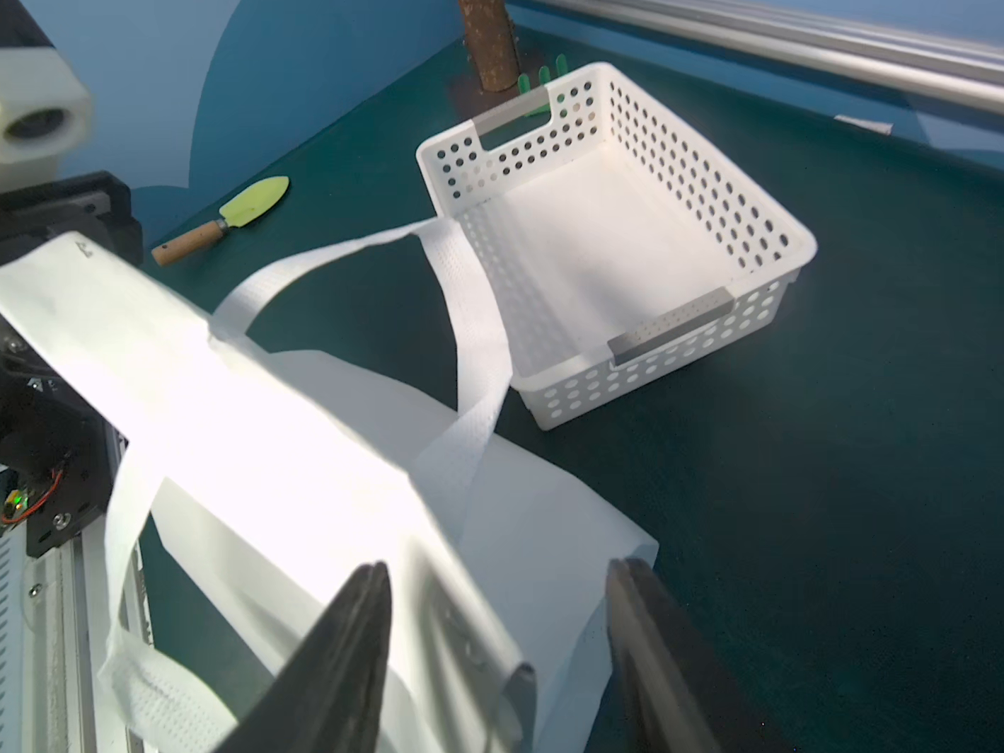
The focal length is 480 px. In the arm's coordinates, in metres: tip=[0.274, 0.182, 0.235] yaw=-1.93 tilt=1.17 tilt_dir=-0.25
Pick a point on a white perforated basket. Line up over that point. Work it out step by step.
White perforated basket: pixel (640, 252)
Going straight down, the gripper lands at: (587, 701)
Error right in the image ~ 0.086 m
Error up in the image ~ 0.309 m
Image right, in the arm's axes = (cos(yaw), sin(yaw)) = (cos(-1.93), sin(-1.93)) = (-0.352, -0.936)
Image up, in the arm's axes = (-sin(yaw), cos(yaw)) = (0.936, -0.352)
Move = error right * image right + error up * image up = 0.086 * (-0.352, -0.936) + 0.309 * (0.936, -0.352) = (0.259, -0.189) m
Target = tip + move = (0.274, 0.182) + (0.259, -0.189) = (0.533, -0.007) m
Distance to move = sqrt(0.259**2 + (-0.189)**2) = 0.321 m
Lined up before the move (within 0.02 m)? 0.321 >= 0.02, so no
